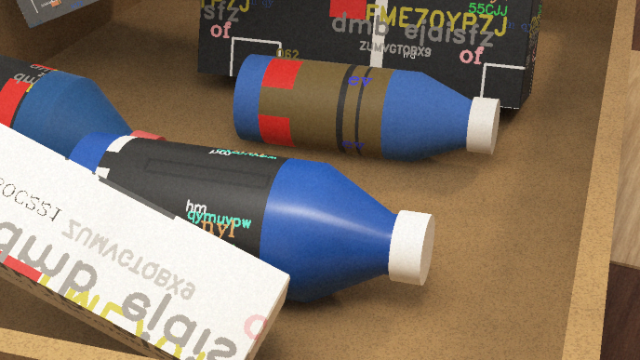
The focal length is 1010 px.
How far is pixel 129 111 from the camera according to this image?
24.88 inches

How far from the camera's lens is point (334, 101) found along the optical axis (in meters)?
0.547

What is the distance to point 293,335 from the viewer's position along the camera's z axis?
0.419m

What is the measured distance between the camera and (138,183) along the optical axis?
42.6cm

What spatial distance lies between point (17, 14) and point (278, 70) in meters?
0.215

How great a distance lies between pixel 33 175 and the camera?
0.363 meters

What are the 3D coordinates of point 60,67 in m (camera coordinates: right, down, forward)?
(-0.181, -0.078, 0.701)

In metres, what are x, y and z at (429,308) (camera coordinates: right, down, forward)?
(0.047, 0.056, 0.437)

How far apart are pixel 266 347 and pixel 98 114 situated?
15.6cm

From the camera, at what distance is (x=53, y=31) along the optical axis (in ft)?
2.350

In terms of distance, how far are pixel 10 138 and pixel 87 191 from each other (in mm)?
35

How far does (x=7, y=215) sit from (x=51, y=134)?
0.422 feet

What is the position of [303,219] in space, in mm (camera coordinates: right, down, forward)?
(-7, 16, 406)

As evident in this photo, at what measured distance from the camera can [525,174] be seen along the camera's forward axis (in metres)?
0.554

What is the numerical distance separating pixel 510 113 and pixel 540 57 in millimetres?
109

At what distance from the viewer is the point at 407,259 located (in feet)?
1.343

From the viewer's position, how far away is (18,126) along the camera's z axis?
48.2 cm
